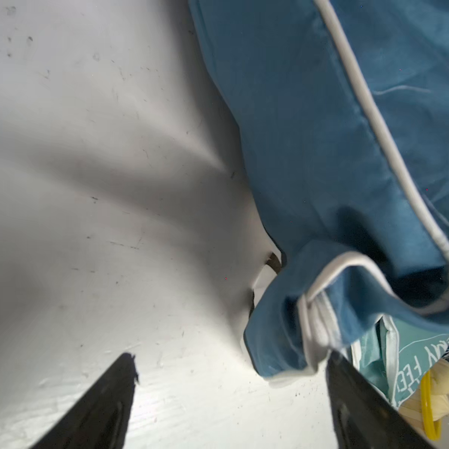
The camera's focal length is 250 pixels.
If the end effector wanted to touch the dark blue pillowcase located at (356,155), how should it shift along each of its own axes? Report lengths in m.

0.043 meters right, 0.068 meters up and 0.023 meters forward

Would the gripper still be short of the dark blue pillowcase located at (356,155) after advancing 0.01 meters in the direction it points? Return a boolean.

true

